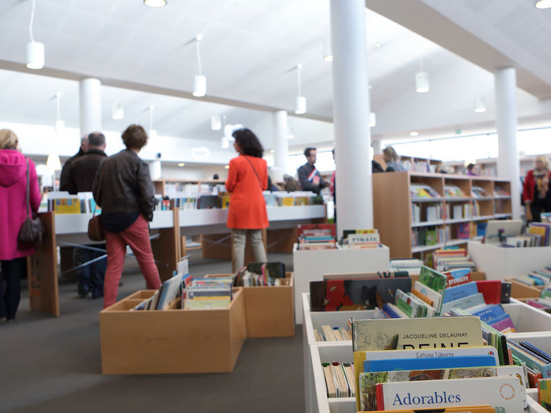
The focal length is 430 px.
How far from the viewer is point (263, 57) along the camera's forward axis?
8617 millimetres

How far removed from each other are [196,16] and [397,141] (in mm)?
9657

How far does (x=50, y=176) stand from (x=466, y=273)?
365 inches

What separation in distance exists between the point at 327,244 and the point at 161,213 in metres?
1.86

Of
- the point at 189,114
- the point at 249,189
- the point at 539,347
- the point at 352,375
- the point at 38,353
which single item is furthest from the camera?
the point at 189,114

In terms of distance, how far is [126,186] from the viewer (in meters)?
3.18

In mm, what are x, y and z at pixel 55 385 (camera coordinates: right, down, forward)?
(-1174, 956, 2338)

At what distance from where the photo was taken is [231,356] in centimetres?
241

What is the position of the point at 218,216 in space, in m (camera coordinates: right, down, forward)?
(-0.66, 0.12, 5.04)

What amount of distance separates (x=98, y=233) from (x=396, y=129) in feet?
36.3

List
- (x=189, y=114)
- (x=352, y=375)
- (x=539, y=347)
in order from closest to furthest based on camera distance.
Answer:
(x=352, y=375) → (x=539, y=347) → (x=189, y=114)

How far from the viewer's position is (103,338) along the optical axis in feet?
8.01

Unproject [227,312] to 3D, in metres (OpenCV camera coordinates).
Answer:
(-0.27, 0.59, 2.40)

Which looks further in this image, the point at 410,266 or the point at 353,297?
the point at 410,266

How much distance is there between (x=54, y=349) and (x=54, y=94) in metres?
9.50

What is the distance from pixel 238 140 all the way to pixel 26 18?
408 cm

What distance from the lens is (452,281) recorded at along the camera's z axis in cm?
179

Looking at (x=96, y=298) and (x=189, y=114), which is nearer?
(x=96, y=298)

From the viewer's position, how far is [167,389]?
2220mm

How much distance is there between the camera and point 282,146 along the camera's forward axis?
10989 mm

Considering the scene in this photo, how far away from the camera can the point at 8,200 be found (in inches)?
136

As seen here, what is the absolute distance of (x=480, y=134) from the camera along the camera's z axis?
43.3 ft

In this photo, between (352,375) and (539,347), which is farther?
(539,347)
